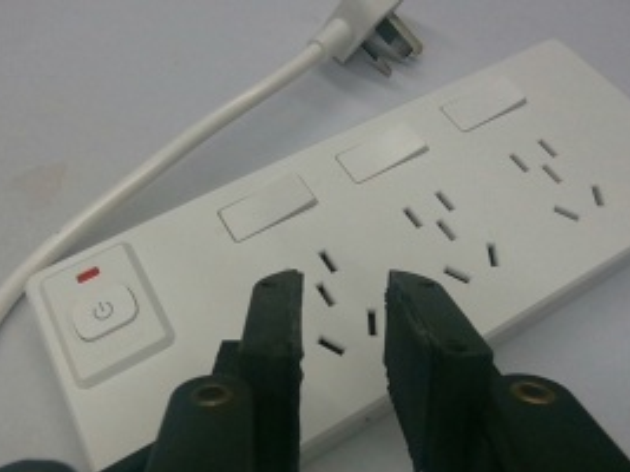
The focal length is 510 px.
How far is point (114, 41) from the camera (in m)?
0.239
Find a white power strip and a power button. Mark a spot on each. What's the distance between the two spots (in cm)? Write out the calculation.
White power strip: pixel (503, 189), depth ≈ 16.7 cm
Power button: pixel (107, 310), depth ≈ 14.7 cm
Offset across the image ≈ 12.8 cm
Depth offset = 16.7 - 14.7 = 2.0 cm
Straight-line distance = √(offset across the image² + depth offset²) = √(12.8² + 2.0²) = 13.0 cm
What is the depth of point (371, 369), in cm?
14.1
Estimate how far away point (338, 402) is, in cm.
13.7
